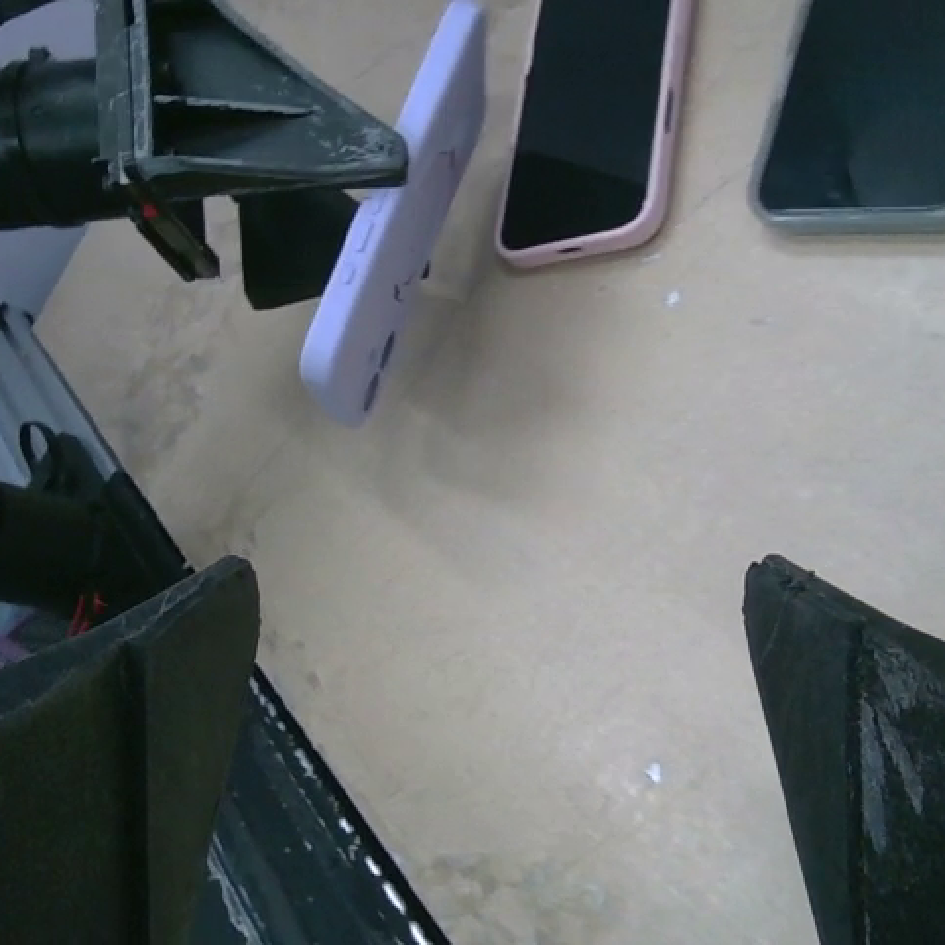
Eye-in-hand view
From the end effector fingertips to the lavender phone case at (380, 266) it is 16.1 centimeters.
